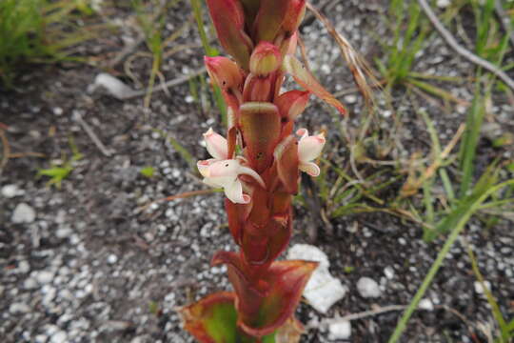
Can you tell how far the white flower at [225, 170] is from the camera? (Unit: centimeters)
15.5

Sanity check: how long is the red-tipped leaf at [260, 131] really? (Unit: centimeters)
1.7

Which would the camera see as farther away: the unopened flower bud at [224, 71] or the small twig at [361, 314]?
small twig

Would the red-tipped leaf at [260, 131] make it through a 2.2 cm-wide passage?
yes

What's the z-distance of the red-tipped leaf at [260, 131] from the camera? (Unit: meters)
0.150

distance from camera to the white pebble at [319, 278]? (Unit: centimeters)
25.0

